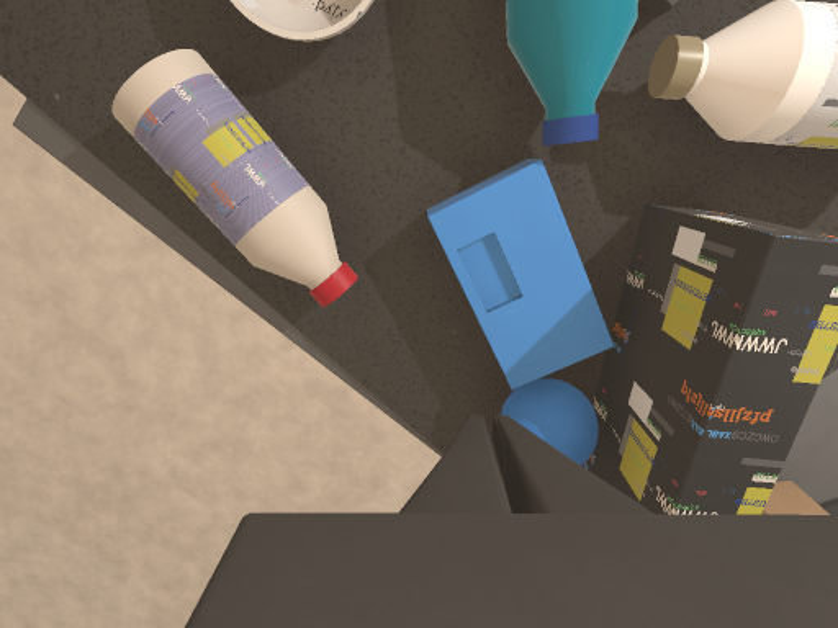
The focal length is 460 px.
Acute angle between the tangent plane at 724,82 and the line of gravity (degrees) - 49 degrees
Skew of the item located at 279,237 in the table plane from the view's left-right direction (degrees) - 52 degrees
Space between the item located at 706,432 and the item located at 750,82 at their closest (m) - 0.041 m
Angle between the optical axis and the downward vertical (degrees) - 20 degrees
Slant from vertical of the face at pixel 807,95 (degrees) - 67 degrees
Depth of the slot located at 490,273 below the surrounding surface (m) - 0.006 m
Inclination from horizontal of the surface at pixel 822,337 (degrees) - 0 degrees
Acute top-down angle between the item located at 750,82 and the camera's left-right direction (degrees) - 4 degrees
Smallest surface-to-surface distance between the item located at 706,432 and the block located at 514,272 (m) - 0.012 m
